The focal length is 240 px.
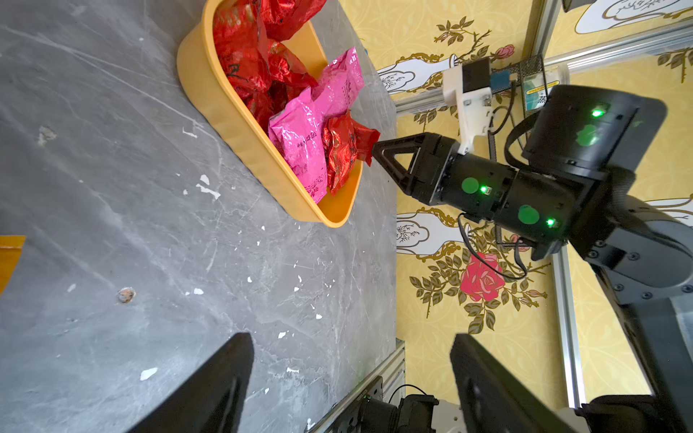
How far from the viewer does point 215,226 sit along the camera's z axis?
0.233 meters

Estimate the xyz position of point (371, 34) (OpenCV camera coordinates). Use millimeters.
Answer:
(59, -415, 608)

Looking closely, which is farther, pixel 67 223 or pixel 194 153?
pixel 194 153

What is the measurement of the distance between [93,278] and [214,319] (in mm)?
97

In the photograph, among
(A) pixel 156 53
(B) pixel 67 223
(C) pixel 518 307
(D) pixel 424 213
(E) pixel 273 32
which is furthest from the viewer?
(D) pixel 424 213

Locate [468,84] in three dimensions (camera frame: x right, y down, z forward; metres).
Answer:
(0.125, -0.122, 0.251)

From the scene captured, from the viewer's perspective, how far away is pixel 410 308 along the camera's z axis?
756 mm

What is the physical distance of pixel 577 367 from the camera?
53.9cm

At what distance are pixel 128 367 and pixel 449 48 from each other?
32.33 inches

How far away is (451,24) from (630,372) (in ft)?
2.736

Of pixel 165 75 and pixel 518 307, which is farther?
pixel 518 307

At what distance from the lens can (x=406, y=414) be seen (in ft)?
1.347

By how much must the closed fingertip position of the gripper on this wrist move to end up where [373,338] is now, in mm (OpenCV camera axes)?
(57, 221, 452)

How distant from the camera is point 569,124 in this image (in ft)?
0.606

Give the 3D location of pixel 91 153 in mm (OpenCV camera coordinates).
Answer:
(-171, -35, 161)

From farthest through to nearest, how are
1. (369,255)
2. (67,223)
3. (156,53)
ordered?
(369,255) → (156,53) → (67,223)

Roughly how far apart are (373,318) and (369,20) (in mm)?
655

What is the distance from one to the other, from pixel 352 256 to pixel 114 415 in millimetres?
361

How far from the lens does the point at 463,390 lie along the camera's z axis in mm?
81

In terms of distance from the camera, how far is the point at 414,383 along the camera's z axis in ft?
2.362

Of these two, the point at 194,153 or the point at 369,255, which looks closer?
the point at 194,153

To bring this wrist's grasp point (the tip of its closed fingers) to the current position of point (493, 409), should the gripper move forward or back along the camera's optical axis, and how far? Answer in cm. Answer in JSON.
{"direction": "back", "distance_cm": 3.0}

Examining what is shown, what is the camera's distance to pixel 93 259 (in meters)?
0.158

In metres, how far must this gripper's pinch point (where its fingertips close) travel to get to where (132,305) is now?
0.176

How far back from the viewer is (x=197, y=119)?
0.223 metres

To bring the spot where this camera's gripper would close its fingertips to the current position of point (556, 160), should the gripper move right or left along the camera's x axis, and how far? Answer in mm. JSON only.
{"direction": "right", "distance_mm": 167}

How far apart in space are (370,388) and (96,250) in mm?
504
